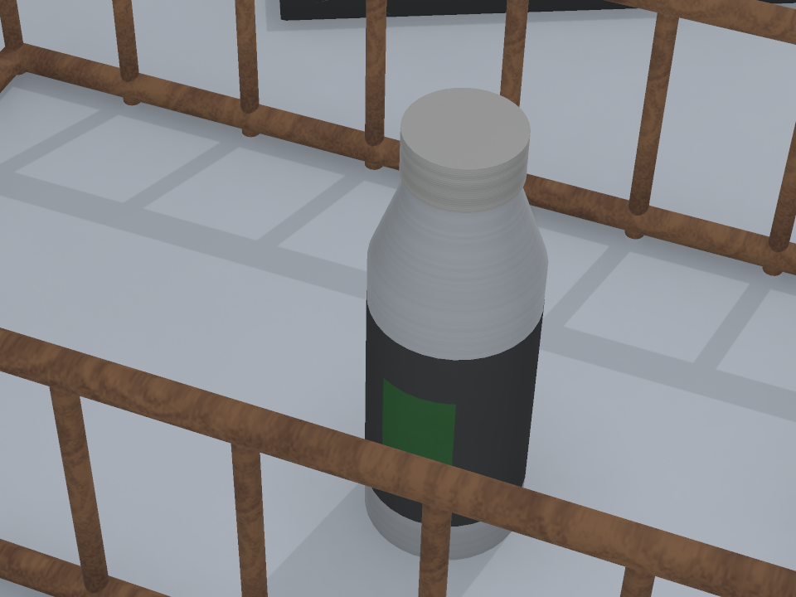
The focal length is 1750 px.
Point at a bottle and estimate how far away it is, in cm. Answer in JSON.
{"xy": [454, 307], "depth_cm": 41.4}
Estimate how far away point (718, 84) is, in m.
0.637
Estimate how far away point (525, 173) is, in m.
0.406
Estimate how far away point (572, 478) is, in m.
0.502
